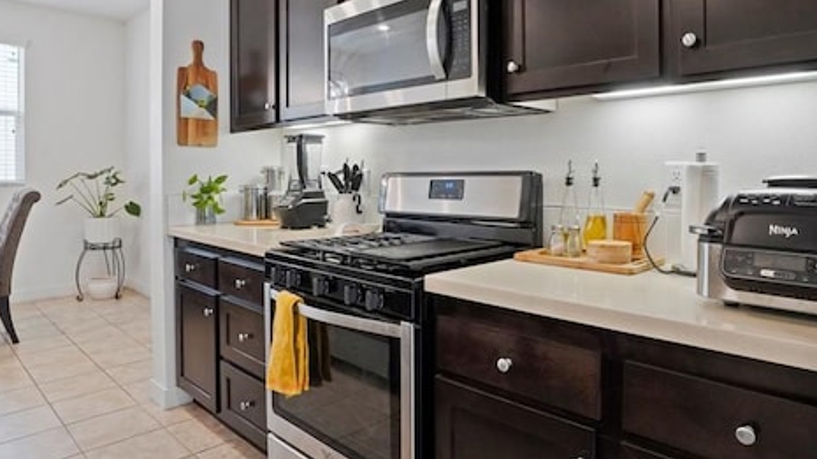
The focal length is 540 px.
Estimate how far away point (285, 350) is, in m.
1.790
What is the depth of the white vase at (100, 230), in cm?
518.0
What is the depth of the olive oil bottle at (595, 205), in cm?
177.0
